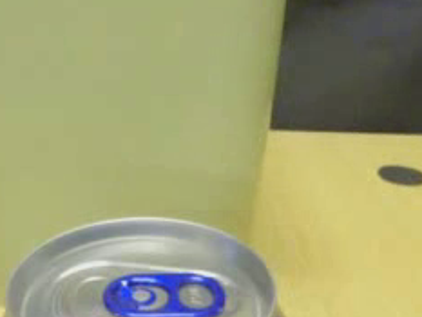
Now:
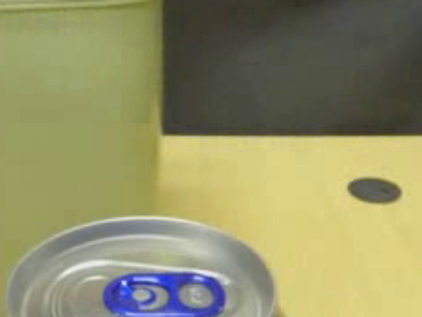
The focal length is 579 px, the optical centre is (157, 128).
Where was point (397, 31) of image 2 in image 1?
[411, 36]
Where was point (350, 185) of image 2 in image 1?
[379, 170]
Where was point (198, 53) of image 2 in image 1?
hidden
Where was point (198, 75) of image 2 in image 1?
hidden
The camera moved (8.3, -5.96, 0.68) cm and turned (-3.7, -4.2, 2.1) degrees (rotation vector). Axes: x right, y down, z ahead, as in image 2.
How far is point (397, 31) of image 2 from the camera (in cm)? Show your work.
Same point in image 1: (411, 36)
Lens distortion: too large to triangulate
Depth by eye ≈ 65.2 cm
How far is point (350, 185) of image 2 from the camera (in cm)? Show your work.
Same point in image 1: (379, 170)
Lens distortion: too large to triangulate
Depth by eye ≈ 56.2 cm
